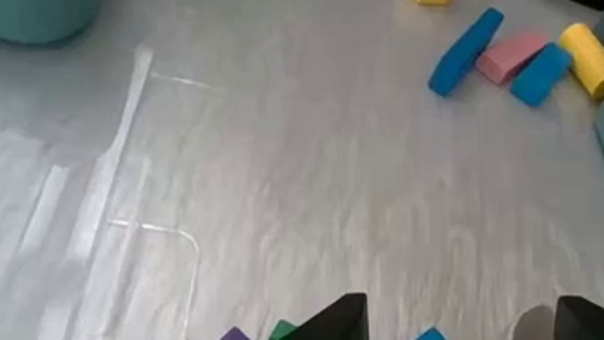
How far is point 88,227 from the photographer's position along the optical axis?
270mm

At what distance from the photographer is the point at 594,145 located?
40.2 cm

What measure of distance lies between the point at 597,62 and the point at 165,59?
0.327m

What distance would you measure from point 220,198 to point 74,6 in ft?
0.408

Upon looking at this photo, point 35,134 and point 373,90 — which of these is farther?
point 373,90

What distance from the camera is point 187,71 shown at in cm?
34.9

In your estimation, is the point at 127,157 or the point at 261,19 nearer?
the point at 127,157

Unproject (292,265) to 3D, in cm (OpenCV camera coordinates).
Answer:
(-0.4, 4.8, 27.9)

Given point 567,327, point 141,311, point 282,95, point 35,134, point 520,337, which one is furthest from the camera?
point 282,95

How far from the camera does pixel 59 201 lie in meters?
0.276

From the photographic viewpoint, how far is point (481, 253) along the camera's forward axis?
0.308 m

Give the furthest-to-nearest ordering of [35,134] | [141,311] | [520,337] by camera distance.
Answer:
[35,134] > [141,311] > [520,337]

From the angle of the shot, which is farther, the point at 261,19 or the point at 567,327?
the point at 261,19

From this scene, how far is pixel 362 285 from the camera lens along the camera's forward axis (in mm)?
279

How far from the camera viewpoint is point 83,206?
27.7 centimetres

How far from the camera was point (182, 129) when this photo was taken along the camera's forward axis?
1.046 ft

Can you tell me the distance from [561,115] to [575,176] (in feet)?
0.205

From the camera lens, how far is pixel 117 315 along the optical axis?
246 mm

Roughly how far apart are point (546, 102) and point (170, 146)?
0.934 feet

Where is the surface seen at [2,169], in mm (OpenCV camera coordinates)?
(-134, 1, 281)

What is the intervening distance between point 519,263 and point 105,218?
22.2 centimetres

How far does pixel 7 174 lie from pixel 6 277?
5.4cm

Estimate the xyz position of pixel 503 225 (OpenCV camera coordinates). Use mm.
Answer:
(124, 34, 327)
